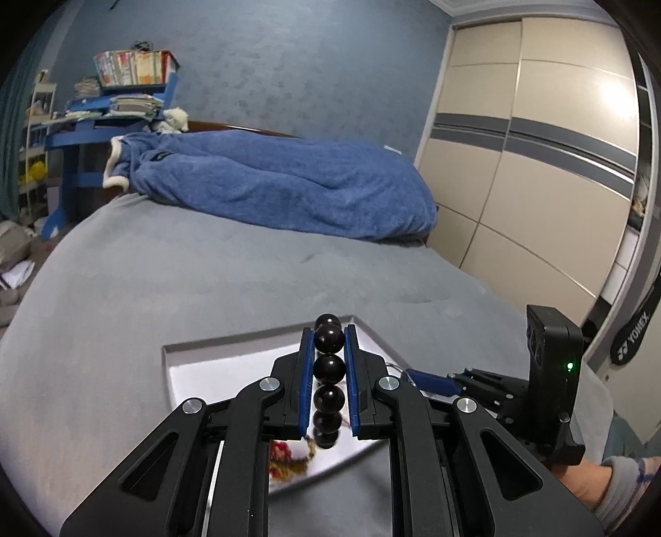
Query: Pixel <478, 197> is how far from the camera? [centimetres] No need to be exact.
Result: 141
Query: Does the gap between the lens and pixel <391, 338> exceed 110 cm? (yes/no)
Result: No
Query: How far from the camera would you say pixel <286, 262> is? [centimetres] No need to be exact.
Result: 61
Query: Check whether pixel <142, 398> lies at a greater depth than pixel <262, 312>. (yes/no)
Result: No
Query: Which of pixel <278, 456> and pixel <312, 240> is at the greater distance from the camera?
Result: pixel <312, 240>
